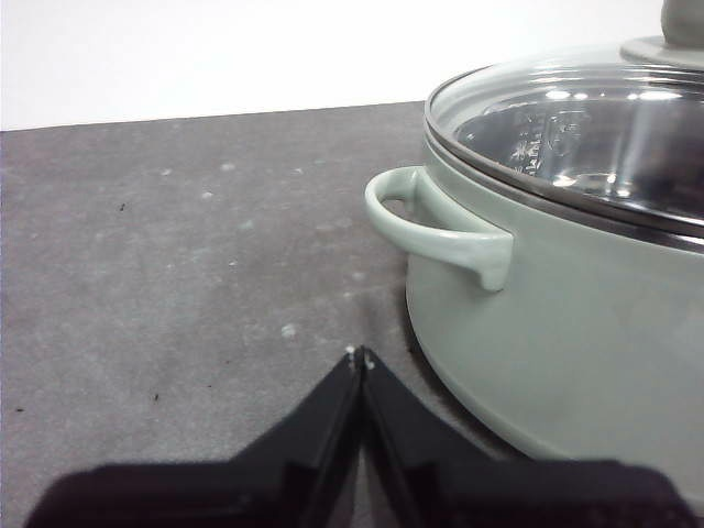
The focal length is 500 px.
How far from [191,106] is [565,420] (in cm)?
65.2

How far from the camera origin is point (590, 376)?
0.179 m

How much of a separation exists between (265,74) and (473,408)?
592 millimetres

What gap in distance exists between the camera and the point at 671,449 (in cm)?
17.5

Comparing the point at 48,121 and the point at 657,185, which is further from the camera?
the point at 48,121

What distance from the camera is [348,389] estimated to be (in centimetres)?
10.6

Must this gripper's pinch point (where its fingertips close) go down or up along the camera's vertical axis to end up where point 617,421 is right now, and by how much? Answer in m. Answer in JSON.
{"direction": "down", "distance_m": 0.030}

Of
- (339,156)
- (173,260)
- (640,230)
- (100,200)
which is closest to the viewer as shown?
(640,230)

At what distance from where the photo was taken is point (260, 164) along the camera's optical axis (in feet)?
1.814

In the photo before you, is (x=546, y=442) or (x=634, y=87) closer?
(x=546, y=442)

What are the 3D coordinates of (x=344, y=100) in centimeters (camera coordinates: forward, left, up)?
(73.2, 2.3, 24.1)

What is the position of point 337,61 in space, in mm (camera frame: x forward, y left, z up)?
(700, 33, 285)

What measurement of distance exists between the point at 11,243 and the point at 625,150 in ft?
1.552

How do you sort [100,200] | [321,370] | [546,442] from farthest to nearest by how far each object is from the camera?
[100,200] > [321,370] > [546,442]

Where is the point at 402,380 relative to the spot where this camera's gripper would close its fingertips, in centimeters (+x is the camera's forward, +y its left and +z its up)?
(14.8, -2.3, -3.8)

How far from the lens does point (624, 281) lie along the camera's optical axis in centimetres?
15.8

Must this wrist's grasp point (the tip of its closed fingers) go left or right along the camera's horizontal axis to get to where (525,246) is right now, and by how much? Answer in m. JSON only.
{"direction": "right", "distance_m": 0.058}

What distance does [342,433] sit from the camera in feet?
0.320

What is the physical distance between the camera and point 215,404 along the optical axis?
27.0cm

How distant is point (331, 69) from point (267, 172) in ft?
0.823

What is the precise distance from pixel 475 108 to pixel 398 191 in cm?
9.4

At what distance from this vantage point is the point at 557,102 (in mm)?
312

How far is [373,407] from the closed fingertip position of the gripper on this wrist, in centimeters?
3.5

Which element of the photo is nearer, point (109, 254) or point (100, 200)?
point (109, 254)

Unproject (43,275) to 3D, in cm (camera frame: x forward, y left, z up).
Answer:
(37.4, 23.6, -0.8)

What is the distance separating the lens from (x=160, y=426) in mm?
258
